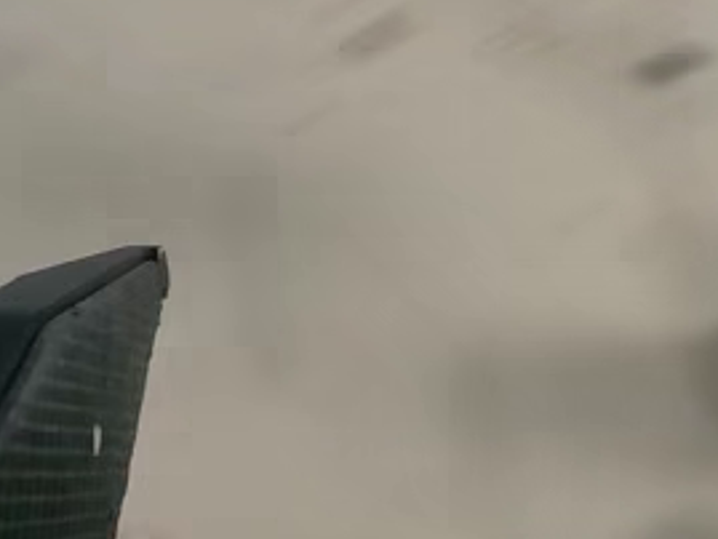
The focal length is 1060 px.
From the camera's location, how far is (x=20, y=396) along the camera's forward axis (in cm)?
7.1

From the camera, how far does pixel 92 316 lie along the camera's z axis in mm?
85

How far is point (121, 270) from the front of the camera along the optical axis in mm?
95

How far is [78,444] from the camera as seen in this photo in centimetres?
8.1

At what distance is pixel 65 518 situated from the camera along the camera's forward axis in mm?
78

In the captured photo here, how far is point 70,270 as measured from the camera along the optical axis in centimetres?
9.2
